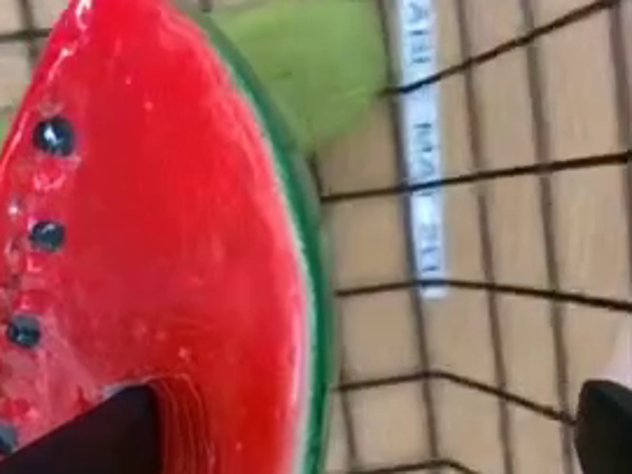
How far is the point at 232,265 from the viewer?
10.0cm

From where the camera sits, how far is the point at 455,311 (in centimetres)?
23.2

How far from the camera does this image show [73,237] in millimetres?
105

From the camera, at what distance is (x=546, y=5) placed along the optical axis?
9.09 inches

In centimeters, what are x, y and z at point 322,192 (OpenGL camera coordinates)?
(0.2, 1.3, -22.7)

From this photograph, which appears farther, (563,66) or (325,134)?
(563,66)

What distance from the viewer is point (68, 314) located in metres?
0.105

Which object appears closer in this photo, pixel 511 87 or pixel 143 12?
pixel 143 12

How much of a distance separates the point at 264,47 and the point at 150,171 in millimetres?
86

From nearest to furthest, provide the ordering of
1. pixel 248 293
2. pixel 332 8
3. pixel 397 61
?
pixel 248 293, pixel 332 8, pixel 397 61

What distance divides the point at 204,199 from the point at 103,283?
1.9 centimetres

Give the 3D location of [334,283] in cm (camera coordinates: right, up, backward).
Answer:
(0.5, -1.4, -22.8)

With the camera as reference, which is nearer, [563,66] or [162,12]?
[162,12]

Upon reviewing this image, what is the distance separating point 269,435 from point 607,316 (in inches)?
6.63

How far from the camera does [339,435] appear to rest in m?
0.230

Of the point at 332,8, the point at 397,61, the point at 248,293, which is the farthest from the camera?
the point at 397,61

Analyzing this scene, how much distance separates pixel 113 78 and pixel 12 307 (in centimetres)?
3.5

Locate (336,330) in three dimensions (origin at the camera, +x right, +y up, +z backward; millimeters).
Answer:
(6, -29, -229)

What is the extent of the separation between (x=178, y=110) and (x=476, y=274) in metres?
0.150

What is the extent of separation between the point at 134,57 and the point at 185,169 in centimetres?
1.6

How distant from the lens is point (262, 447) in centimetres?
10.0

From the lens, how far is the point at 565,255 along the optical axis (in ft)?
0.771

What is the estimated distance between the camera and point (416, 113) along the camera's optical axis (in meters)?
0.228
